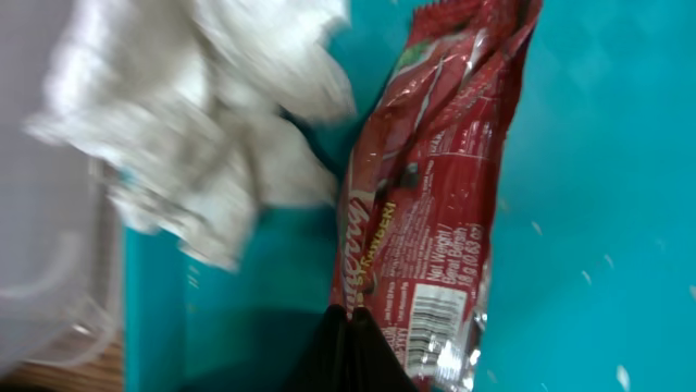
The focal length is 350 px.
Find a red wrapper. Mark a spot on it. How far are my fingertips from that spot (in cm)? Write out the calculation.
Where the fingertips would meet: at (345, 322), depth ≈ 9.5 cm
Red wrapper: at (417, 206), depth ≈ 10.7 cm
Forward = object depth − fingertip depth = 10.7 − 9.5 = 1.2 cm
Right of the fingertips ≈ 2.1 cm
Down from the fingertips ≈ -3.1 cm
Straight-line distance = √(forward² + right² + down²) = √(1.2² + 2.1² + (-3.1)²) = 3.9 cm
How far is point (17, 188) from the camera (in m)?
0.140
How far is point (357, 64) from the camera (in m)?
0.124
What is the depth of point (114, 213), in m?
0.132
